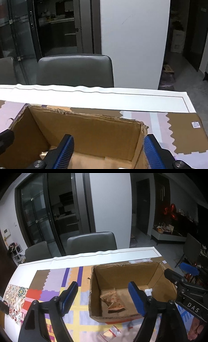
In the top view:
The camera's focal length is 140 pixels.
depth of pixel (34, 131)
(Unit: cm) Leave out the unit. 26.9
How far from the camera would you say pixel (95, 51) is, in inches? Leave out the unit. 50.8
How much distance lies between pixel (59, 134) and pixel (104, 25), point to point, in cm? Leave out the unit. 107.6
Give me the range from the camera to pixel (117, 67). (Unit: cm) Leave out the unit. 135.7
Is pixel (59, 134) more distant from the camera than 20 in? No.
